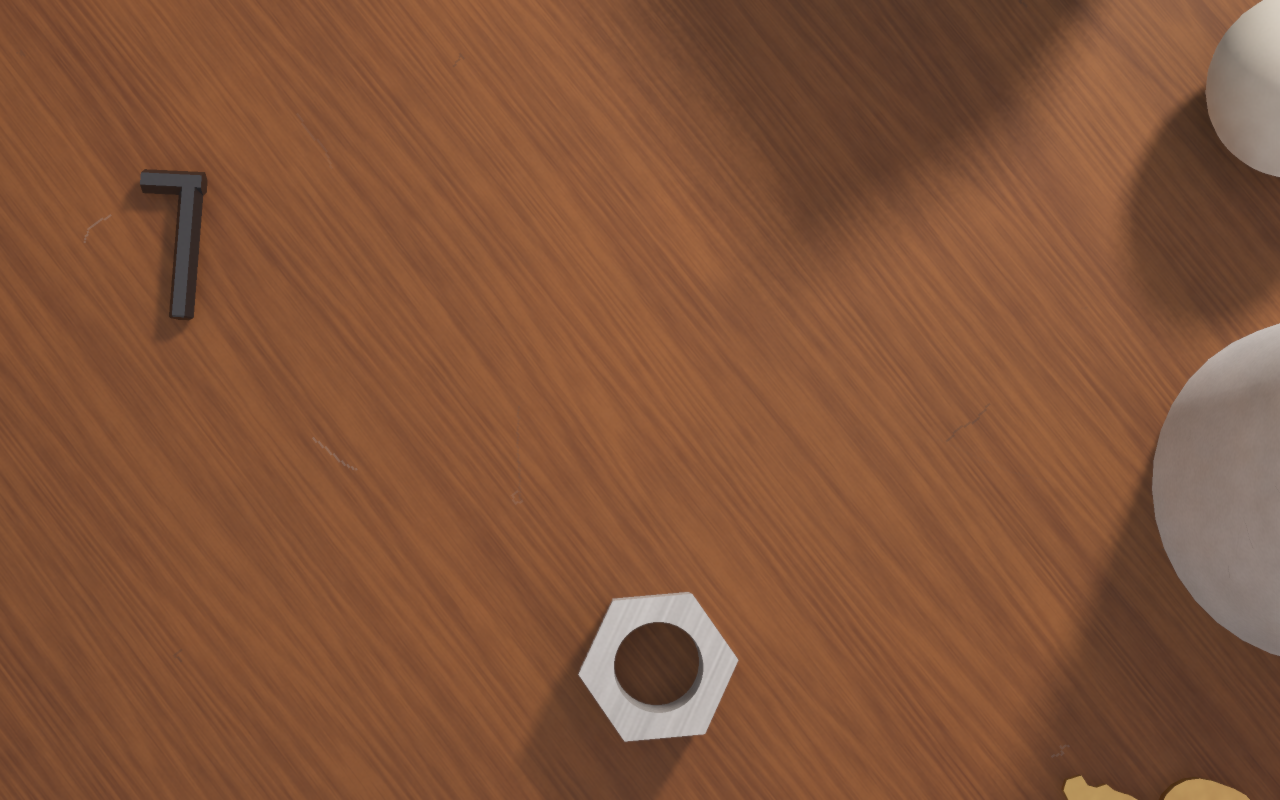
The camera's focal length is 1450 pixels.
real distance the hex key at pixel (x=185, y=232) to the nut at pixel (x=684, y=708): 166 millimetres
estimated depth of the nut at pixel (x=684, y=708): 333 millimetres
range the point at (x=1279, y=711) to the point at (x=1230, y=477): 77 millimetres
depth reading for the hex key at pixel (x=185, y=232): 354 millimetres
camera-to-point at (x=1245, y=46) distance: 336 millimetres
